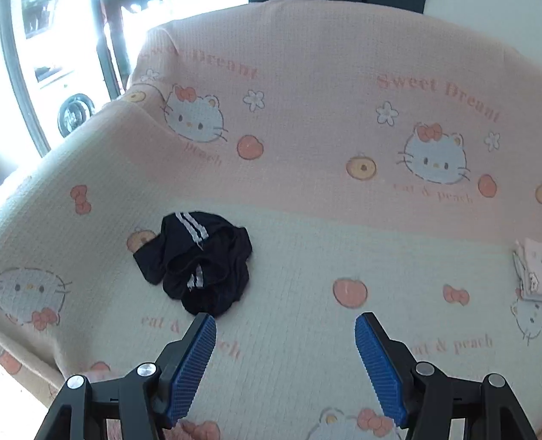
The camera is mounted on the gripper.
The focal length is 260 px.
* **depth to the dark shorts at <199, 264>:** 39.4 cm
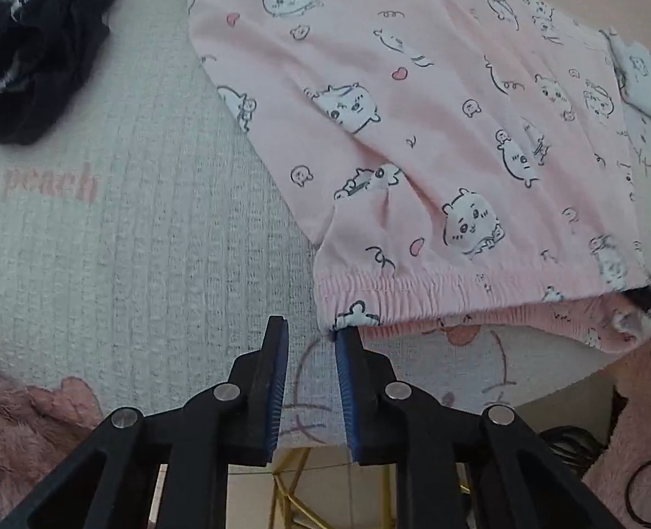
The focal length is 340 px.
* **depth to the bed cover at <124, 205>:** 17.2 cm
